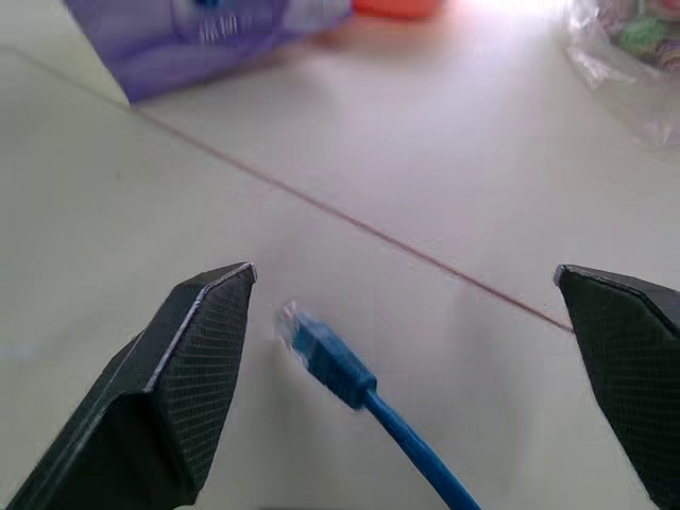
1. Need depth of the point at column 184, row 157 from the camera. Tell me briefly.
Seen from the camera, the point at column 184, row 157 lies at a depth of 17.7cm.
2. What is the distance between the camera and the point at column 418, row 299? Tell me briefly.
Measured from the camera, the point at column 418, row 299 is 13.9cm away.
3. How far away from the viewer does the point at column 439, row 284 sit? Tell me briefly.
In this image, the depth of the point at column 439, row 284 is roughly 14.3cm.
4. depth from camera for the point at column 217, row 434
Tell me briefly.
Along the camera's viewing axis, the point at column 217, row 434 is 7.5cm out.
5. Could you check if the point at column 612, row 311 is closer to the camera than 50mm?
Nope
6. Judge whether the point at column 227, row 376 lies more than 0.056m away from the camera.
Yep
